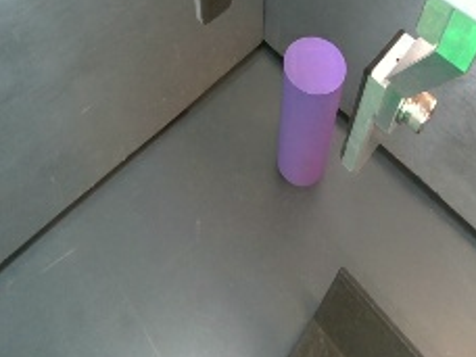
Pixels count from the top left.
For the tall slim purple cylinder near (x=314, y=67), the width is 4.2 centimetres.
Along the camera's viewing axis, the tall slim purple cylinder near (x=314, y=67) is 25.8 centimetres out.
